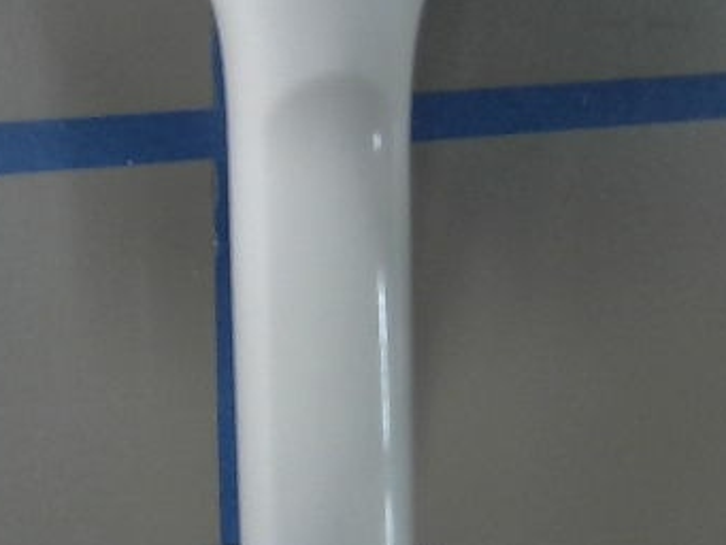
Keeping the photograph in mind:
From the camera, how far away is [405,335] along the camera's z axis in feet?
0.430

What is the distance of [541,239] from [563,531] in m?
0.083

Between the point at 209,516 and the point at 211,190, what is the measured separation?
3.09 inches

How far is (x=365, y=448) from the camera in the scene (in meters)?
0.129

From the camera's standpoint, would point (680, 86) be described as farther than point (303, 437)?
Yes

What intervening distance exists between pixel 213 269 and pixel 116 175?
0.092 feet

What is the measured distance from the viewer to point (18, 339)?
188 millimetres

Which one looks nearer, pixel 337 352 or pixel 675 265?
pixel 337 352

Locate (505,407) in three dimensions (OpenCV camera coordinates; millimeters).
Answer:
(33, 31, 233)

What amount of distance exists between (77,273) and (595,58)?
0.363ft

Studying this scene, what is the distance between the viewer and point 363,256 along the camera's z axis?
12.5cm

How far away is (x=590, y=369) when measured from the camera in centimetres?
23.6

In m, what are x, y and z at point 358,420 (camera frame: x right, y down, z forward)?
(-0.001, 0.019, 0.128)

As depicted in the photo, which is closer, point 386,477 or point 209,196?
point 386,477

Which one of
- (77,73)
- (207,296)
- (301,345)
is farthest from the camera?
(207,296)

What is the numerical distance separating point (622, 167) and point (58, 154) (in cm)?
11.7

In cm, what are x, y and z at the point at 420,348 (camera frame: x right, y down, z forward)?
(1.2, 1.6, 21.8)

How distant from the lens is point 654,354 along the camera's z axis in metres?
0.240

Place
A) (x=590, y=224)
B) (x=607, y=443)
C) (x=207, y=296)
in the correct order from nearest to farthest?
1. (x=207, y=296)
2. (x=590, y=224)
3. (x=607, y=443)

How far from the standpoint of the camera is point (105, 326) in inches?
7.57

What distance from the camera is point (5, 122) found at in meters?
0.169

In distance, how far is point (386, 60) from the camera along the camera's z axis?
0.123 metres
